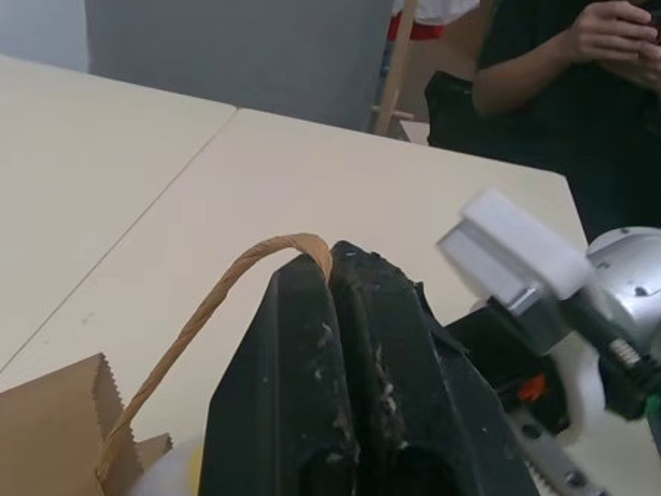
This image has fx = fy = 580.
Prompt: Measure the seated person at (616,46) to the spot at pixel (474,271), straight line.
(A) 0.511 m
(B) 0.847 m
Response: (B)

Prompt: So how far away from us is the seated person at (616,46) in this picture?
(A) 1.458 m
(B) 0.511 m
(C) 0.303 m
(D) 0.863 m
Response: (D)

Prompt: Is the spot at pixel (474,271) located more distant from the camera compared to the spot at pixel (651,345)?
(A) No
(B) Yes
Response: (A)

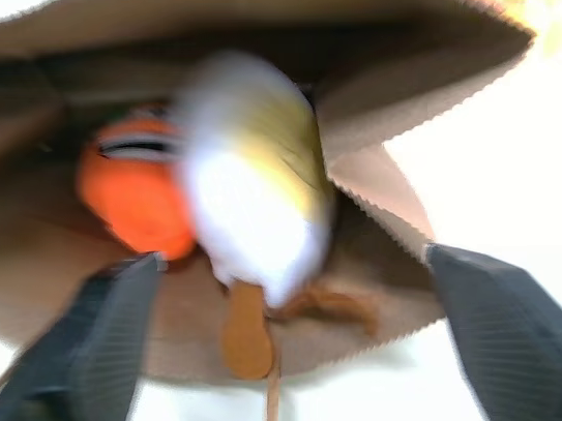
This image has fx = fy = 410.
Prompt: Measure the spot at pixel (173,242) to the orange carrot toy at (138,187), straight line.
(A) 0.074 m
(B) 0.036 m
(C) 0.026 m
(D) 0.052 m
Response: (C)

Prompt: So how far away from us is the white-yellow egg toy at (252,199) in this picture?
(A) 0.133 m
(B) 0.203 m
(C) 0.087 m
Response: (A)

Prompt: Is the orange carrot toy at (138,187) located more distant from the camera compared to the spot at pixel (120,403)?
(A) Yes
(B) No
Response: (A)

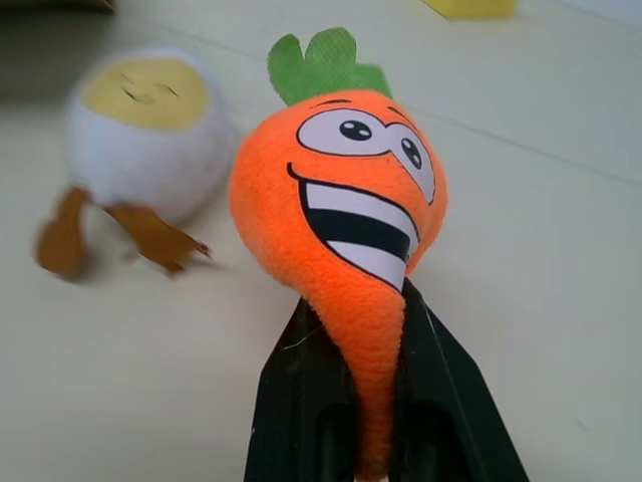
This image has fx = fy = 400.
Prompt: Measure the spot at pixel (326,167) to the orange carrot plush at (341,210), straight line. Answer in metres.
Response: 0.013 m.

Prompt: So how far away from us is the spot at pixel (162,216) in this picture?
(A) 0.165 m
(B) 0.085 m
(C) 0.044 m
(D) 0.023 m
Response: (A)

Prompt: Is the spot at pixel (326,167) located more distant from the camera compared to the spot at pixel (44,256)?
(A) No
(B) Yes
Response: (A)

